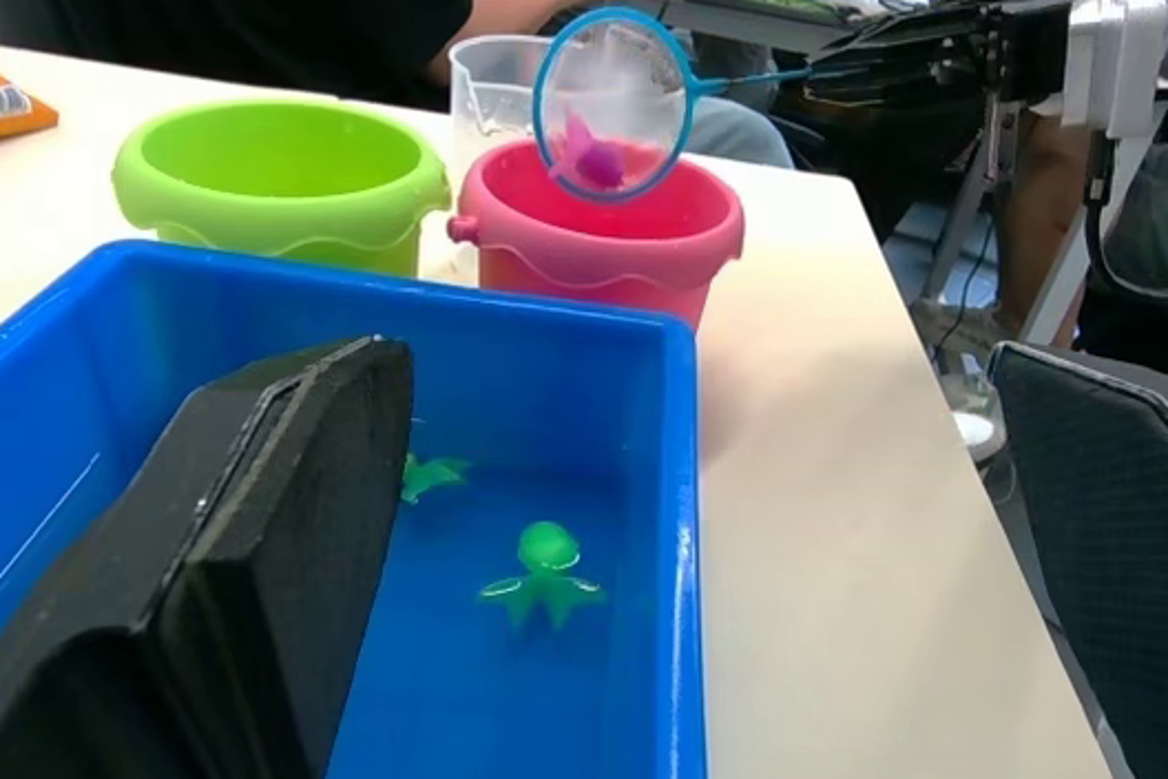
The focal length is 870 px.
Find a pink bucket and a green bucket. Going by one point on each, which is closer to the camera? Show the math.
Pink bucket: at (649, 253), depth ≈ 32.0 cm
Green bucket: at (242, 164), depth ≈ 37.5 cm
Depths: 32.0 < 37.5
Closer: pink bucket
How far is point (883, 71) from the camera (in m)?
0.40
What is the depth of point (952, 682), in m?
0.30
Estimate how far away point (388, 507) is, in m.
0.09
